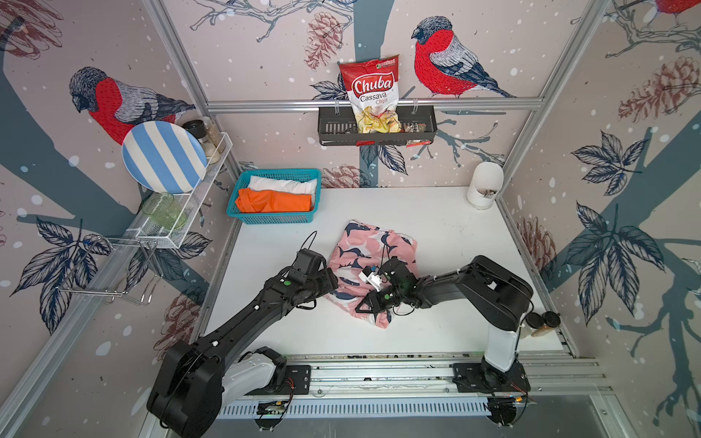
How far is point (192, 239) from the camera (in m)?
0.913
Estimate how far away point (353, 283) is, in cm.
93.5
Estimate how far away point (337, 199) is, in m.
1.203
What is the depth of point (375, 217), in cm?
113.1
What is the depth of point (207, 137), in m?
0.835
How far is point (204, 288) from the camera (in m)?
0.968
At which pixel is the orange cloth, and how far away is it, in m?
(247, 200), 1.081 m
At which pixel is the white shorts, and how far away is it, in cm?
(309, 188), 113.9 cm
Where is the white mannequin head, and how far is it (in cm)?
(488, 176), 110.0 cm
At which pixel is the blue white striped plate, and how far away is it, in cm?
(165, 157), 74.3 cm
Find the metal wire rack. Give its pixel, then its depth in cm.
(134, 272), 68.3 cm
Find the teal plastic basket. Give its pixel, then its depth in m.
(282, 196), 1.118 m
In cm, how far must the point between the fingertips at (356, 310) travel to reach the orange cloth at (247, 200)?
61.7
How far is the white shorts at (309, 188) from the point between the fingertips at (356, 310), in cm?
54.3
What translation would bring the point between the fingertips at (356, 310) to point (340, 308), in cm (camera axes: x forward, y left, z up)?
0.8, 5.4, 0.1
